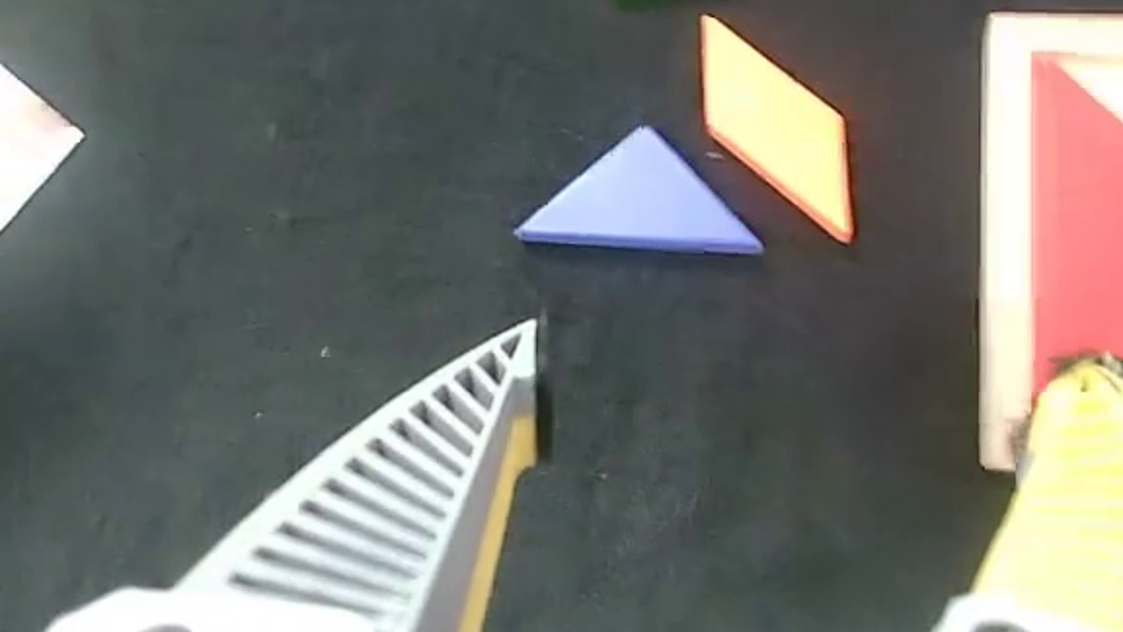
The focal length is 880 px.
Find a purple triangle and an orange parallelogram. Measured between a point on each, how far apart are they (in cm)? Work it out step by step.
Purple triangle: at (638, 199), depth: about 23.4 cm
Orange parallelogram: at (776, 125), depth: about 23.3 cm
Offset across the image: about 4.1 cm
Depth offset = 23.4 - 23.3 = 0.1 cm
Total distance = sqrt(offset across the image^2 + depth offset^2) = sqrt(4.1^2 + 0.1^2) = 4.1 cm
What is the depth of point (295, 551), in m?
0.083
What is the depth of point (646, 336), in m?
0.232
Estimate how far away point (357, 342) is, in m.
0.248
